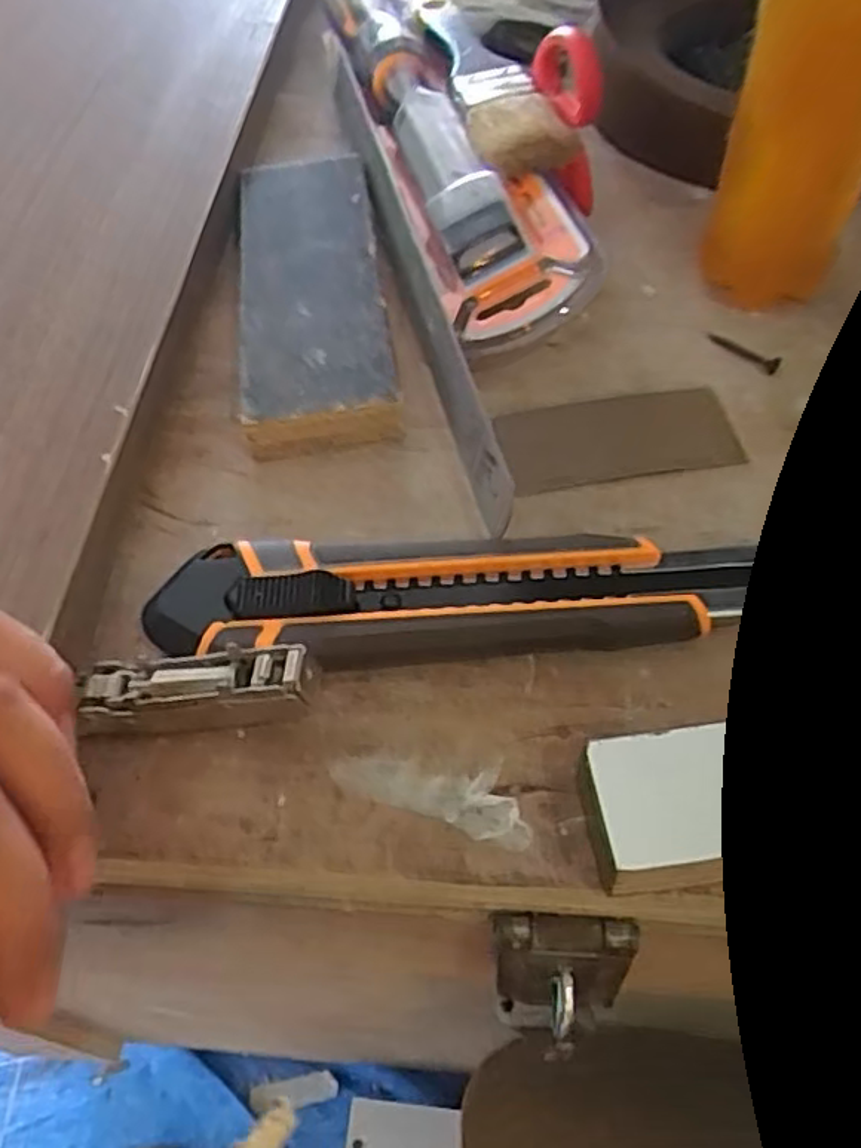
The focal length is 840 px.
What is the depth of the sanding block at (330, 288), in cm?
34.9
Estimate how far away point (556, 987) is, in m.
0.240
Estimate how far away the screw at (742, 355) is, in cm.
32.7
